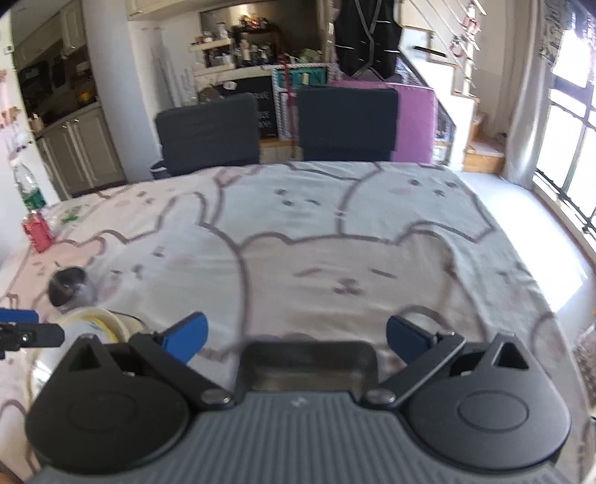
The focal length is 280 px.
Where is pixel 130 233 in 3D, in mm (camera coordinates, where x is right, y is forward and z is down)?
(-331, 478, -38)

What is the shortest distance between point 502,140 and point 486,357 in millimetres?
3141

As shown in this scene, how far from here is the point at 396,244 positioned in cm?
40.9

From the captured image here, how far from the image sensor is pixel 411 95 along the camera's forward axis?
153.6 centimetres

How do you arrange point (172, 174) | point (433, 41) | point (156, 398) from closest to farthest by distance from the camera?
point (156, 398), point (172, 174), point (433, 41)

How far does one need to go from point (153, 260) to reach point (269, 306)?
225 millimetres

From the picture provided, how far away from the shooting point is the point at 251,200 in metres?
0.523

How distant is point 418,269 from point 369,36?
180.6cm

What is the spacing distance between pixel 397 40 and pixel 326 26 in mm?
573

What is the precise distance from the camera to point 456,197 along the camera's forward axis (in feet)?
1.613

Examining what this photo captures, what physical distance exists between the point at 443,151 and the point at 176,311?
2.434 meters

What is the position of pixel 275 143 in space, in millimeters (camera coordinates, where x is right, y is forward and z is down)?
(-169, 2039, -852)

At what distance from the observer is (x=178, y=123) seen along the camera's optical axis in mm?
868

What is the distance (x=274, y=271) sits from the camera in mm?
388

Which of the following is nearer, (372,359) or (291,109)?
(372,359)

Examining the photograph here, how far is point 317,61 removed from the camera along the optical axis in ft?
5.545

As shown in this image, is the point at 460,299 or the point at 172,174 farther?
the point at 172,174

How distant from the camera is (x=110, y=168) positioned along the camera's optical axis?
212.4cm

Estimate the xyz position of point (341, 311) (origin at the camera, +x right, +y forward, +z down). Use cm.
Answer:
(5.4, 33.2, 7.2)

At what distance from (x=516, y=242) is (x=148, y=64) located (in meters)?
3.095

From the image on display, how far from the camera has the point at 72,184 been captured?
7.160ft

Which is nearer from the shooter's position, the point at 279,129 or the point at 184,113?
the point at 184,113

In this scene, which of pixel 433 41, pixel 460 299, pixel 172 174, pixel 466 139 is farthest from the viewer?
pixel 466 139
